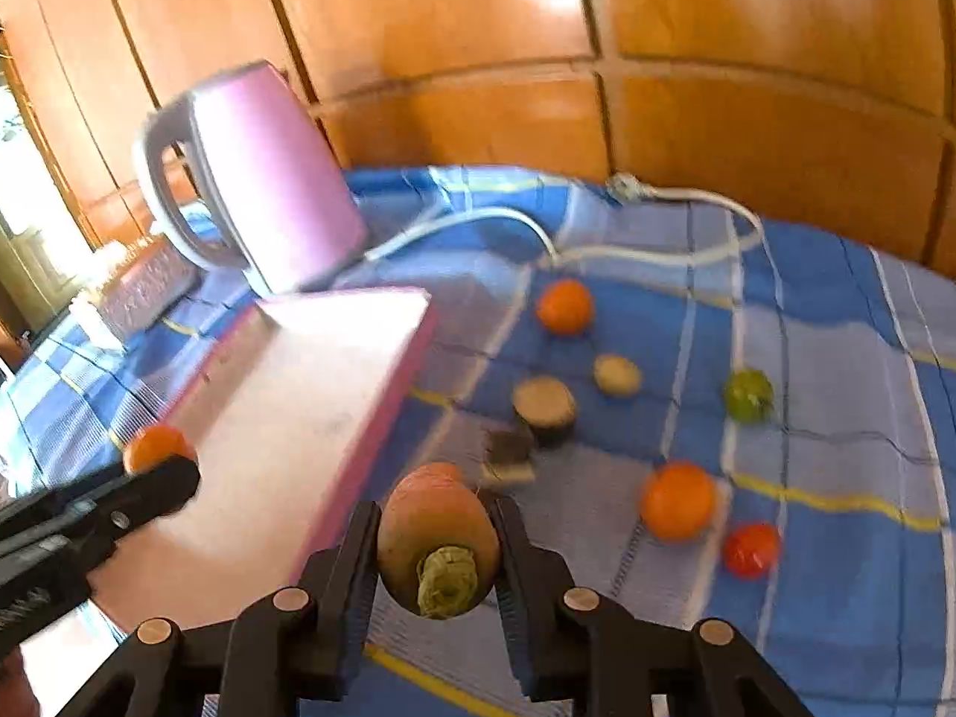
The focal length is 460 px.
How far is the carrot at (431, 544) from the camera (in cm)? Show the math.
Physical size ≈ 2.8 cm
Opposite edges: (379, 567), (490, 519)
Size in the image = √((490 - 379)² + (567 - 519)²) = 121 px
Distance from the camera = focal length × physical size / size in the image = 460 × 2.8 / 121 = 10.6 cm
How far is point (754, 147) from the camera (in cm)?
32.0
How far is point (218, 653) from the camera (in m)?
0.066
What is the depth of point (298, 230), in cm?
41.2
